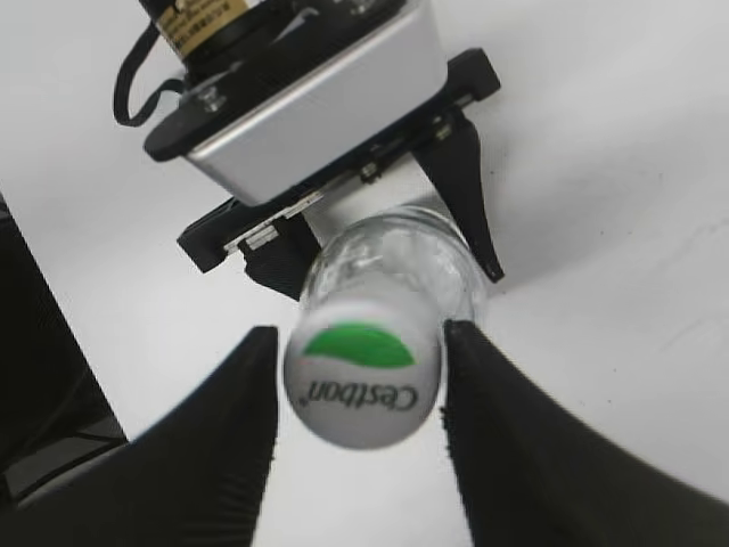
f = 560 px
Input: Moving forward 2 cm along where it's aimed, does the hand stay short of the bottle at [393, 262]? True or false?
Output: true
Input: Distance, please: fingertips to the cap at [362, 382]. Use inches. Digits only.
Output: 0.6
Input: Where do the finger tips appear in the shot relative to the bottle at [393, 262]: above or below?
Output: below
